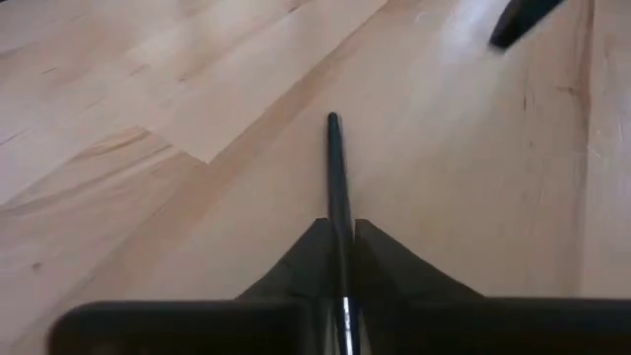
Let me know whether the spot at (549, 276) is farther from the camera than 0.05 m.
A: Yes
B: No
A: Yes
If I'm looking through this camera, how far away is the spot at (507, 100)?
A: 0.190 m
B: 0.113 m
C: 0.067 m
B: 0.113 m
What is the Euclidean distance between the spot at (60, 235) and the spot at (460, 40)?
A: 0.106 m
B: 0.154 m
B: 0.154 m
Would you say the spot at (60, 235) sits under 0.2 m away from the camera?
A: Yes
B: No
A: Yes
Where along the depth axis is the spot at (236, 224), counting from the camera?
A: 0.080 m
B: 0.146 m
A: 0.080 m
